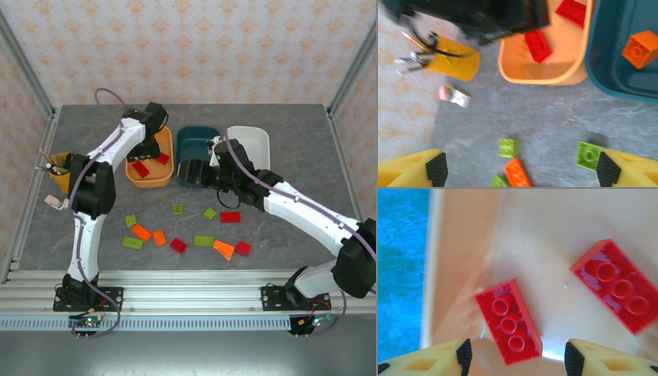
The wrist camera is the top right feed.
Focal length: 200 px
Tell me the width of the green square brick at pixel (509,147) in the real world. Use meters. 0.040 m or so.
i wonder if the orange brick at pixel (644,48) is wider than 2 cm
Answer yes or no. Yes
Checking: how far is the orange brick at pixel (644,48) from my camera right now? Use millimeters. It's roughly 238 mm from the lens.
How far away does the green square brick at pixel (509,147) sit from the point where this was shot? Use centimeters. The green square brick at pixel (509,147) sits about 35.6 cm away.
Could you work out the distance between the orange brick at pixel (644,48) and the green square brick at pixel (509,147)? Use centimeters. Just about 26.3 cm.
